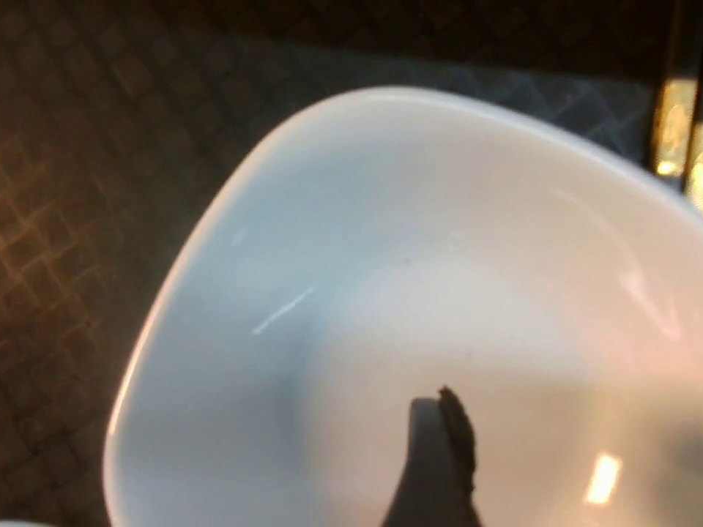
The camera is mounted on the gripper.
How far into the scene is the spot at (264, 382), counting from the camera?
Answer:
approximately 0.182 m
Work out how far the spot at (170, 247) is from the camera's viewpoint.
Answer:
approximately 0.203 m
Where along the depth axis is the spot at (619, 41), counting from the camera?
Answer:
approximately 0.180 m
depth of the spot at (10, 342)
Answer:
approximately 0.212 m
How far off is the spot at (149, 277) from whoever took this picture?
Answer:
approximately 0.204 m
